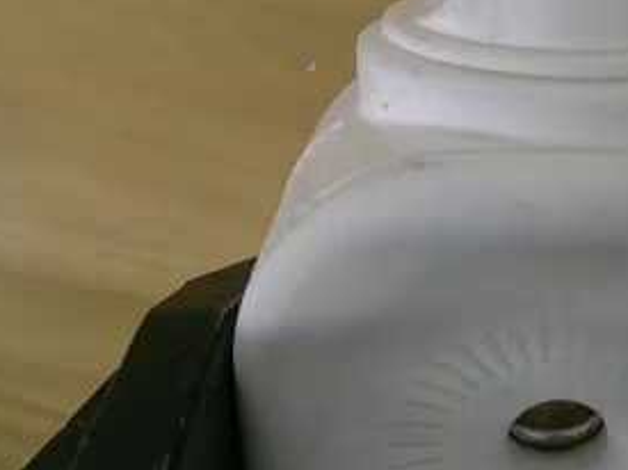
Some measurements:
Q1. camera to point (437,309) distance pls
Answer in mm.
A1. ~70 mm

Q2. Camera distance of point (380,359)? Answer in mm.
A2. ~73 mm

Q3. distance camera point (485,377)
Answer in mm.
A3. ~73 mm

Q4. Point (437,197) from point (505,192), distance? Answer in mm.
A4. ~5 mm

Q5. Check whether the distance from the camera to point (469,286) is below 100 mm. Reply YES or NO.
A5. YES

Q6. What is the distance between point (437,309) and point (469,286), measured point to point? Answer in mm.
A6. ~3 mm

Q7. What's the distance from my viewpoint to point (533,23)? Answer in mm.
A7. ~68 mm

